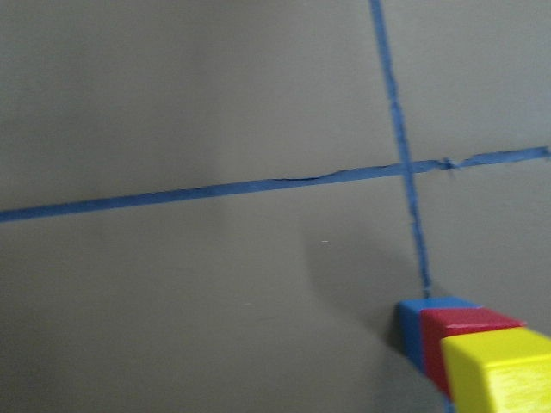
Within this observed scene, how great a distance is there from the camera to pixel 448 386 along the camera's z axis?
250mm

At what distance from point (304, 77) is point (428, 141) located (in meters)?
0.124

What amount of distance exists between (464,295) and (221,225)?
220 millimetres

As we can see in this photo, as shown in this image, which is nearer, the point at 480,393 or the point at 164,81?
the point at 480,393

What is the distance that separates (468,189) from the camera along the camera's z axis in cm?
35.2

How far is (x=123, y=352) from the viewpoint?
0.346 metres

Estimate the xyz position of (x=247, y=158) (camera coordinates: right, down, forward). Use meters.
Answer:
(-0.025, -0.045, 0.355)

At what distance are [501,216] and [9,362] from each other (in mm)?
449

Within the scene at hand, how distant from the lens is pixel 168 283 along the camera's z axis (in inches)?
13.76

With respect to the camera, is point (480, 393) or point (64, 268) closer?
point (480, 393)

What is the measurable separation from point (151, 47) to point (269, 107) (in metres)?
0.121

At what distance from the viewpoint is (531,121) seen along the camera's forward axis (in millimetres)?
355

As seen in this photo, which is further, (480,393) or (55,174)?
(55,174)

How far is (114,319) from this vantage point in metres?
0.348

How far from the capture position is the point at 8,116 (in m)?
0.359

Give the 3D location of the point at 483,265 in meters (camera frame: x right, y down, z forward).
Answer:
(0.180, 0.049, 0.348)

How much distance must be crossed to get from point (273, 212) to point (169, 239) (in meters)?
0.094

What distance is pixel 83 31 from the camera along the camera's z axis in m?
0.363

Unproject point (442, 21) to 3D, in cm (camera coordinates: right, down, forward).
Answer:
(15.0, -16.9, 36.0)

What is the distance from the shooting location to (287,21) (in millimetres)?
362

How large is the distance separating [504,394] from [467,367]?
0.023 metres
